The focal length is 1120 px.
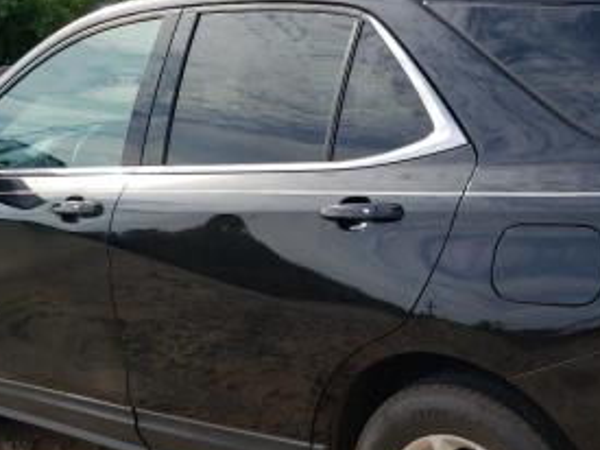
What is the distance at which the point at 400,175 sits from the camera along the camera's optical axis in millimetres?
2908

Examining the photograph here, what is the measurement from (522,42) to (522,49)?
0.02 metres

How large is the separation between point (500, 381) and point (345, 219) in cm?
60

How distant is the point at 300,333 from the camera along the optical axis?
3078 mm

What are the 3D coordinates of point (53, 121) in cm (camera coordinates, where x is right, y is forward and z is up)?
(-85, 407, 36)

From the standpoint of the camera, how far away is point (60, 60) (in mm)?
4133

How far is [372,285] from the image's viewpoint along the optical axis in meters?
2.87

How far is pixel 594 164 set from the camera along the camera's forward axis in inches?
101

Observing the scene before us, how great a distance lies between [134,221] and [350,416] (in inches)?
37.2

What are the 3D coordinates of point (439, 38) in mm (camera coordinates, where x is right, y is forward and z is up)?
(367, 2959, 488)

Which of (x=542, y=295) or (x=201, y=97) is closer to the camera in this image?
(x=542, y=295)

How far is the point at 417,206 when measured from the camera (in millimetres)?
2818

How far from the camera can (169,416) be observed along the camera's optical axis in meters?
3.57

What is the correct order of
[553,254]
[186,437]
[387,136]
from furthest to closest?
[186,437], [387,136], [553,254]

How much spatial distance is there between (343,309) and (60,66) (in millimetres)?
1705

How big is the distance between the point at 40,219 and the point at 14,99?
2.03ft

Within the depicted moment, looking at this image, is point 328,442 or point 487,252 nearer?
point 487,252

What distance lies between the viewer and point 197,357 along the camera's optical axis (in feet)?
11.2

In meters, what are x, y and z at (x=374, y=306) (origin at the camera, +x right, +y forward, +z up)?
(0.19, 2.87, -0.21)

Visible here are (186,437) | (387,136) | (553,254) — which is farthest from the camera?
(186,437)

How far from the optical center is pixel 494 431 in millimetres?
2660

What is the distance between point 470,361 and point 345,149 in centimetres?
73
